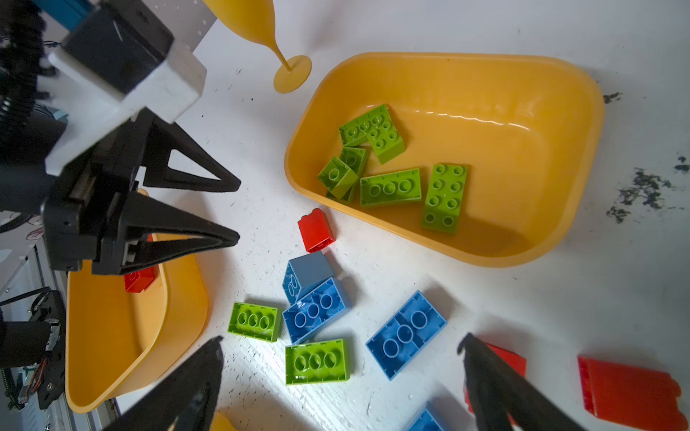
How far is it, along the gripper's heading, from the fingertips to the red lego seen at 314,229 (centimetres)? 17.6 cm
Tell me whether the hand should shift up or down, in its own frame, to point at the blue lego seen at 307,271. down
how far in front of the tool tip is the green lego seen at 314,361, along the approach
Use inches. 3.5 in
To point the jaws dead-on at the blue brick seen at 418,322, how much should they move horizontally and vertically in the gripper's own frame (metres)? right 0.064 m and down 0.082 m
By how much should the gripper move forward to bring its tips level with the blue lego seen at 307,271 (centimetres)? 13.2 cm
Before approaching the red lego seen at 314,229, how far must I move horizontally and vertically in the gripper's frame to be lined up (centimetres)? left 3.0 cm and down 5.4 cm
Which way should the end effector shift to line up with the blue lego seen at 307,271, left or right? left
